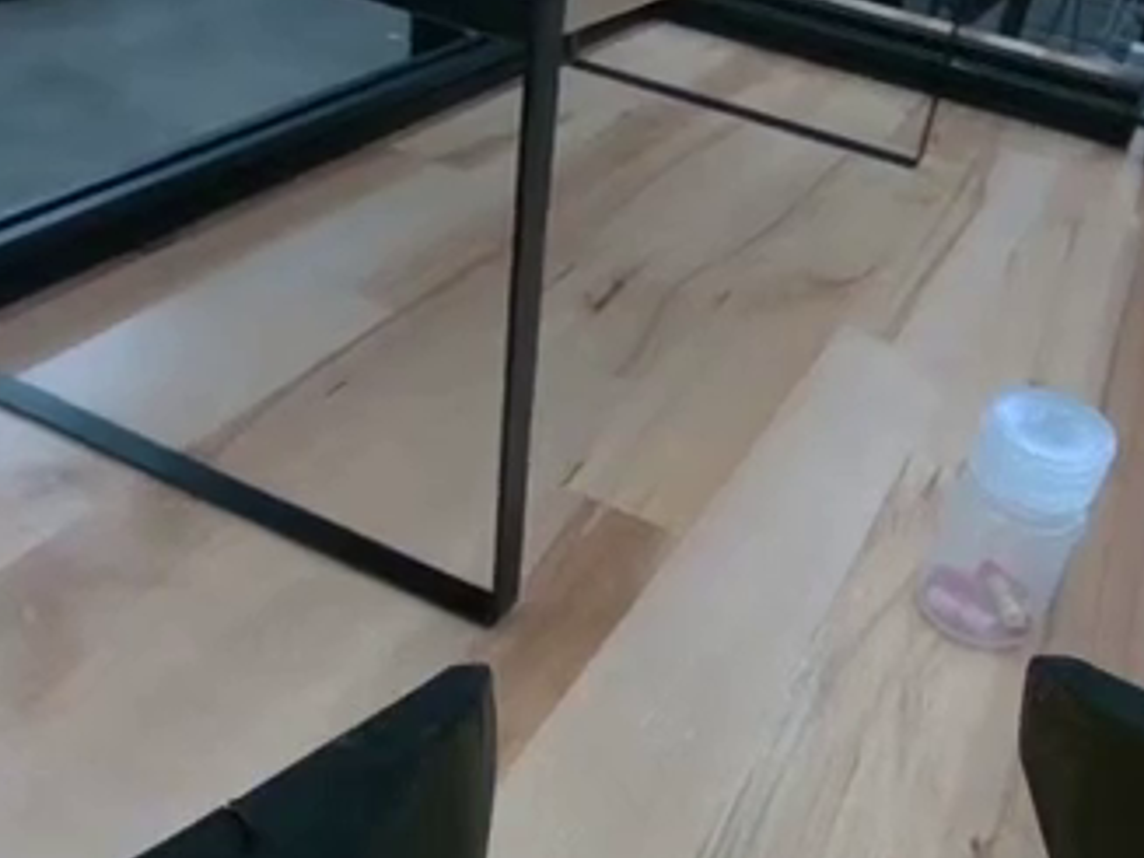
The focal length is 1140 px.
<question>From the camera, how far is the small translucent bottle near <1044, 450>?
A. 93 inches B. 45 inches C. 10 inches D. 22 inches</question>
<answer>C.</answer>
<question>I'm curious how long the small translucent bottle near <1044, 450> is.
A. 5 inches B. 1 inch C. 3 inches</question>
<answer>C.</answer>
